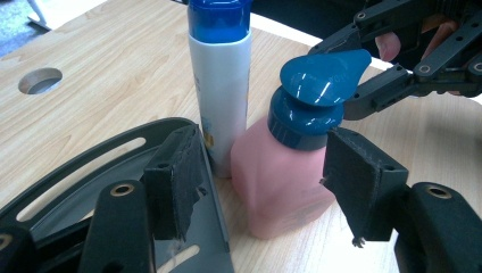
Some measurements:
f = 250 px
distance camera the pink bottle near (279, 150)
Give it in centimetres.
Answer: 13.7 centimetres
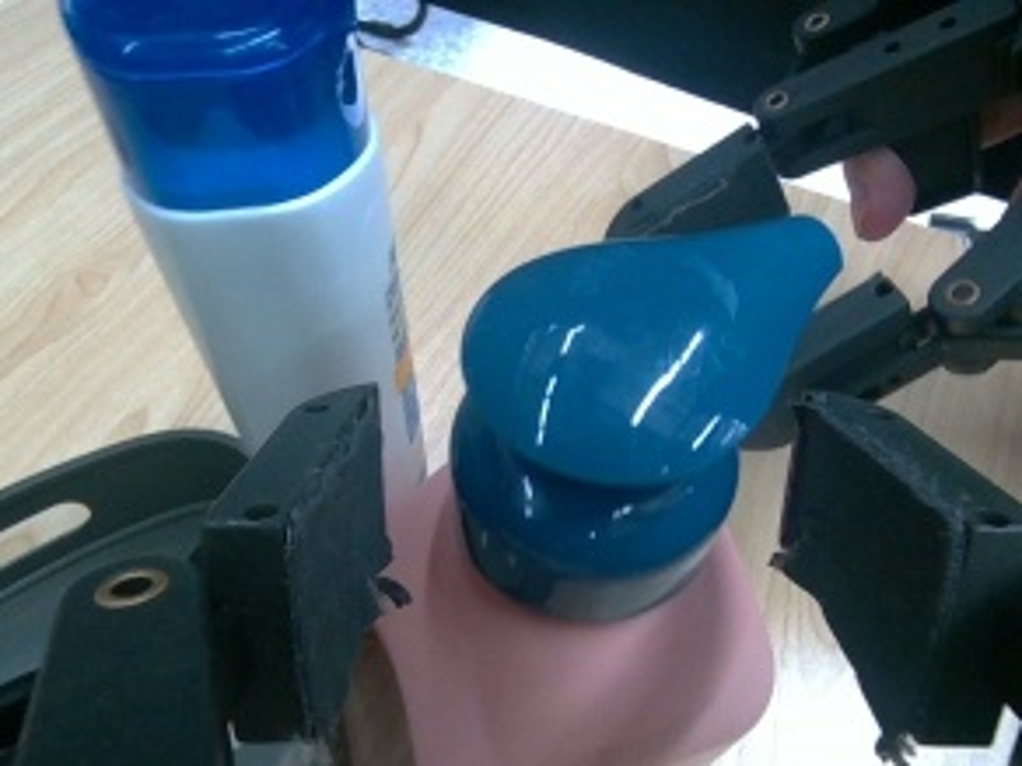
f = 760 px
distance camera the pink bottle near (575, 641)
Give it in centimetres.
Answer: 10.7 centimetres
